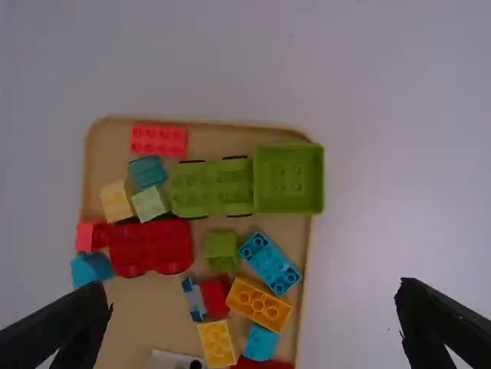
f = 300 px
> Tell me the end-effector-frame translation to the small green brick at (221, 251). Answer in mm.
left by 32; down by 119; forward by 174
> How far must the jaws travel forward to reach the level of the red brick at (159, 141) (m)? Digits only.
0.248
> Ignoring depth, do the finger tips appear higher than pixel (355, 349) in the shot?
yes
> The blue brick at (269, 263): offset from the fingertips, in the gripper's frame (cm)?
right by 1.7; down by 12.9; forward by 16.8
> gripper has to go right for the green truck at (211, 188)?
no
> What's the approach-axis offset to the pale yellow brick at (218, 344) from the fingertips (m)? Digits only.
0.139
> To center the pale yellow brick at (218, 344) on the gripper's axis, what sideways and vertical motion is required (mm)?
left by 36; down by 213
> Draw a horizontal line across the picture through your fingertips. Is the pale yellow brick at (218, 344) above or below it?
below
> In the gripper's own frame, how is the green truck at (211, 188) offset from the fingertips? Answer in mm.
left by 42; down by 64; forward by 205
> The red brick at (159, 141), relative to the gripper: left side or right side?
left
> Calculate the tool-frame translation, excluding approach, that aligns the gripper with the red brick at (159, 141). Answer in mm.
left by 102; down by 27
